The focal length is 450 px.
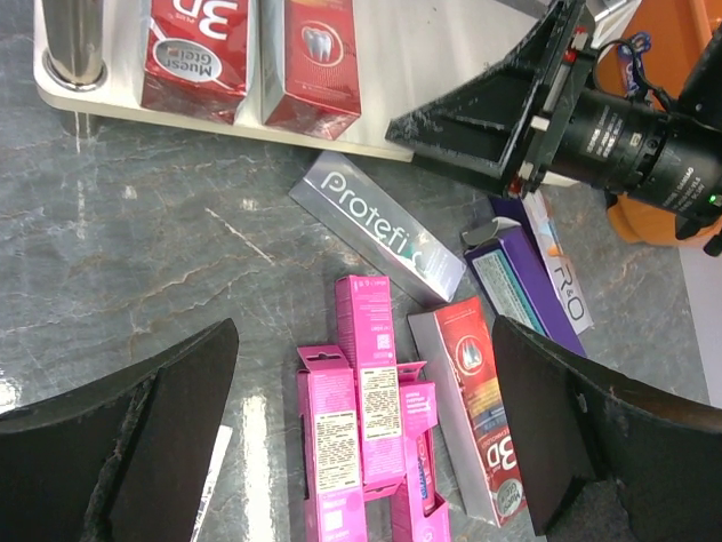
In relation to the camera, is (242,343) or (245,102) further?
(242,343)

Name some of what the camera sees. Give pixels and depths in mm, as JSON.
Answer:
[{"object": "pink cartons", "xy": [362, 411], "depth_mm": 341}]

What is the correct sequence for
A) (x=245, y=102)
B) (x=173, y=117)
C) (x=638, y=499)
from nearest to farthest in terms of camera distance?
1. (x=638, y=499)
2. (x=173, y=117)
3. (x=245, y=102)

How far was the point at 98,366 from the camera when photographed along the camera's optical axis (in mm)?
289

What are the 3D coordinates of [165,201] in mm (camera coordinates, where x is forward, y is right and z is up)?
(330, -144, 51)

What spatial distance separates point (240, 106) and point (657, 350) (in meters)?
0.650

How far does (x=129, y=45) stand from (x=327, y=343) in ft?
0.819

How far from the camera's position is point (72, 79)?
25.1cm

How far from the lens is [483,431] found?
0.390m

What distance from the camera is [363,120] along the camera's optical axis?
357 mm

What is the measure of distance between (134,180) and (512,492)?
404 millimetres

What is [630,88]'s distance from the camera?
594 mm

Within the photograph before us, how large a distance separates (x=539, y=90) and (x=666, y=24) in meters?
0.470

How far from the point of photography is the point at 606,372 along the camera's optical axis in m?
0.094

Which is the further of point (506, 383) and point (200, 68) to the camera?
point (200, 68)

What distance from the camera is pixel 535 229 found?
1.562ft

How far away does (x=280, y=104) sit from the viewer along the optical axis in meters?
0.285

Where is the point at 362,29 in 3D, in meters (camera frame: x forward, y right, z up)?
(0.375, 0.001, 0.203)
